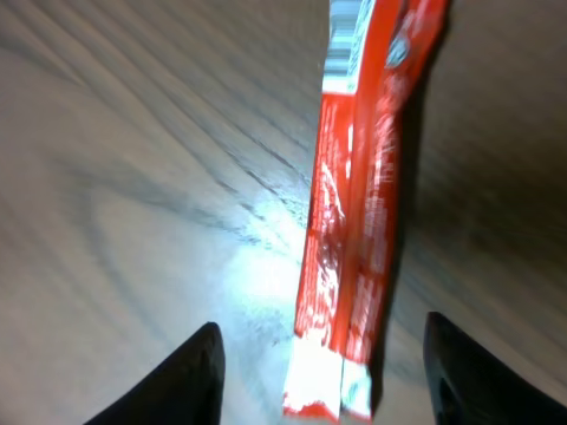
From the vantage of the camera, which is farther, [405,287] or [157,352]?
[157,352]

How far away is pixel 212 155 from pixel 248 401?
0.100 metres

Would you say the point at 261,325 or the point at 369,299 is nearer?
the point at 369,299

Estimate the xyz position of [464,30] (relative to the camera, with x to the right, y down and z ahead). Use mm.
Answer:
(51, -52, 104)

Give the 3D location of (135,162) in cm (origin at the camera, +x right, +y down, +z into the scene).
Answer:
(-5.8, -2.0, 15.5)

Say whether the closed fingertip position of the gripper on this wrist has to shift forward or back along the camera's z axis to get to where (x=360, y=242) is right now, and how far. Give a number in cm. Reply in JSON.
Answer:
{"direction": "forward", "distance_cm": 1.8}

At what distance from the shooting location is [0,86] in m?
0.173

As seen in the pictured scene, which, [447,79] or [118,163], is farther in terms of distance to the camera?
[118,163]

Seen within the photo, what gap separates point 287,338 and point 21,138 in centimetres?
14.3

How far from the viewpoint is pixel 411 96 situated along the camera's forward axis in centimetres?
11.3

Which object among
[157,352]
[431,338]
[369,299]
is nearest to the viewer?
[431,338]

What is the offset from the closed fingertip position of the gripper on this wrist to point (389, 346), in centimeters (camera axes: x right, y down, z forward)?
(2.9, 1.2, 3.6)

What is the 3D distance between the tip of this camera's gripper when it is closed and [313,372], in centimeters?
4.1

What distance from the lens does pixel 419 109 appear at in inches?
4.42

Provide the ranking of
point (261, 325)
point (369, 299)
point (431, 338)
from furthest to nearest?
point (261, 325) → point (369, 299) → point (431, 338)

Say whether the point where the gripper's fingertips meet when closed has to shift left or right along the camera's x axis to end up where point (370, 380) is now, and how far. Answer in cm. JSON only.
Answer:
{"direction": "right", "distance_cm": 2.4}

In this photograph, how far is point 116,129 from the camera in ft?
0.509

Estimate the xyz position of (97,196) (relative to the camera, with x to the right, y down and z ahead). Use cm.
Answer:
(-7.7, -0.7, 16.5)

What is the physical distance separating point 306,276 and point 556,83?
9.1 cm

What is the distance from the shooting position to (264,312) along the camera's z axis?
14.7 cm

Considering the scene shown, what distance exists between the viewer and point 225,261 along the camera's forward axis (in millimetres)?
149

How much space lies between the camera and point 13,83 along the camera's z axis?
17.0cm

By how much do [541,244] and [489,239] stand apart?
14 mm

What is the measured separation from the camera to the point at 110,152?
0.158 m

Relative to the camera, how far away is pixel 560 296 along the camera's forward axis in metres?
0.107

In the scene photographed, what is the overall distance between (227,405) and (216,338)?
0.085m
